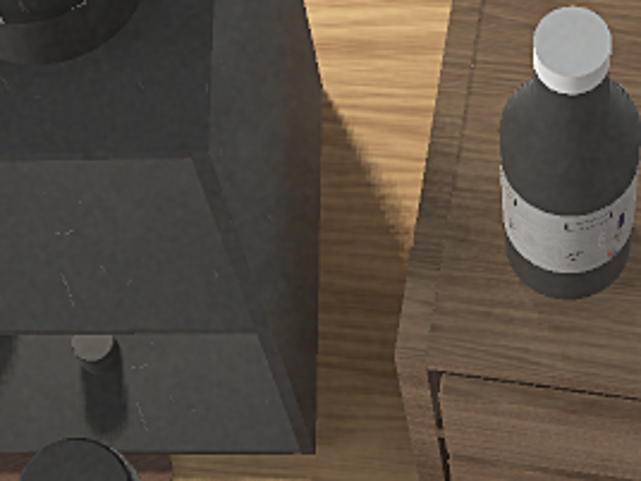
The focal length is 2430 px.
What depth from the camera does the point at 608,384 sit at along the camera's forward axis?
1.132 metres

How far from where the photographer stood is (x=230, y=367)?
1.418m

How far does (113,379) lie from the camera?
1.422 m

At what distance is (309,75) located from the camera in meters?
1.398

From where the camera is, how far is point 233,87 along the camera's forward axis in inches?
40.88

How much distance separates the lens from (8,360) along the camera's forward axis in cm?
143.1
